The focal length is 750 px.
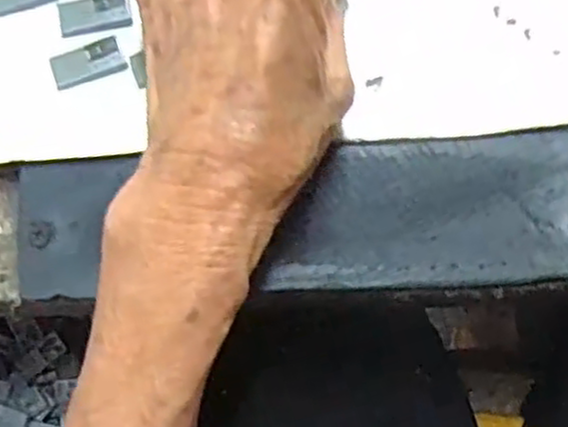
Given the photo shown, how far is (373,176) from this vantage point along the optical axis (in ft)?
0.881

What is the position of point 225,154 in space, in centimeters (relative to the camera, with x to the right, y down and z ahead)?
(-1.7, -1.7, 21.5)

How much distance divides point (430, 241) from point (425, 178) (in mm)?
23

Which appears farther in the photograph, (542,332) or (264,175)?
(542,332)

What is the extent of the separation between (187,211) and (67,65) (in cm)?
10.9

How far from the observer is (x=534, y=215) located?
264 mm

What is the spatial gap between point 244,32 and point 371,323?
0.218 meters

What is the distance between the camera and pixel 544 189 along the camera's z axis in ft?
0.873

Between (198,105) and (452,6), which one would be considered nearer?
(198,105)

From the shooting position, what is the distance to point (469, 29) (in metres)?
0.294

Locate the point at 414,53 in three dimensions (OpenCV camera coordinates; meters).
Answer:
(0.050, -0.061, 0.292)

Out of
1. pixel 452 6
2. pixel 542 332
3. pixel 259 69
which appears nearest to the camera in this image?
pixel 259 69

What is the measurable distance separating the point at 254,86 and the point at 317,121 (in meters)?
0.025

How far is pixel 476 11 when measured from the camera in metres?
0.297

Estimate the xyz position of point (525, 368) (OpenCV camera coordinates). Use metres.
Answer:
(0.153, 0.098, 0.467)

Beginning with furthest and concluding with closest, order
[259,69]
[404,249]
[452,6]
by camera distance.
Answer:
1. [452,6]
2. [404,249]
3. [259,69]

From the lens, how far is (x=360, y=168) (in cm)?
26.9

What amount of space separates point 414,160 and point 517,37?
69 millimetres

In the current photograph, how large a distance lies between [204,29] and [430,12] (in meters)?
0.113

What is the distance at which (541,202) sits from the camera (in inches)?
10.43

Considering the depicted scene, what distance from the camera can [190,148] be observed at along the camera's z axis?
0.716 ft

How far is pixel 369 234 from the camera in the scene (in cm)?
26.3

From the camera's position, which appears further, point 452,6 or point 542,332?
point 542,332
